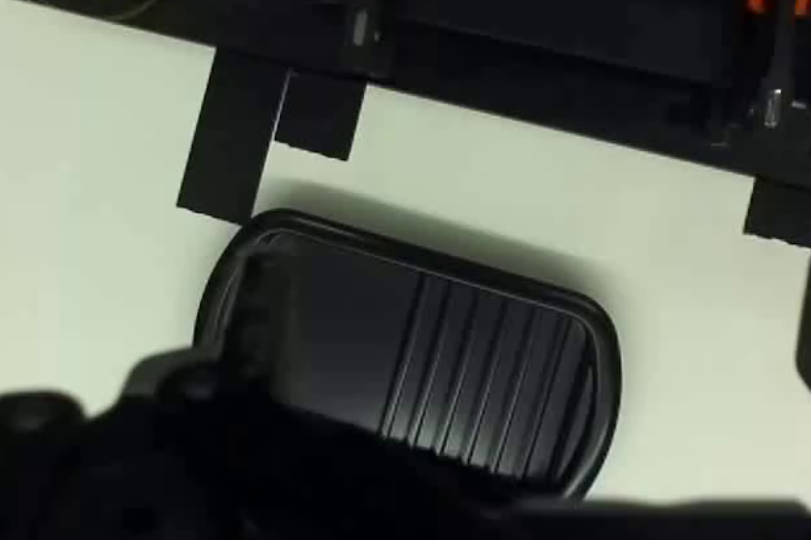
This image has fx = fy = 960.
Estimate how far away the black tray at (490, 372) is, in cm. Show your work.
True size ~ 26.0 cm
Opposite edges: (212, 269), (616, 412)
Apparent size = sqrt((616 - 212)**2 + (412 - 269)**2) = 429 px
Distance from the camera = focal length * true size / apparent size = 960 * 26.0 / 429 = 58.2 cm
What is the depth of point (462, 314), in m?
0.599
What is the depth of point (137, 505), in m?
0.113
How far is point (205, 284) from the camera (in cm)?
62.8
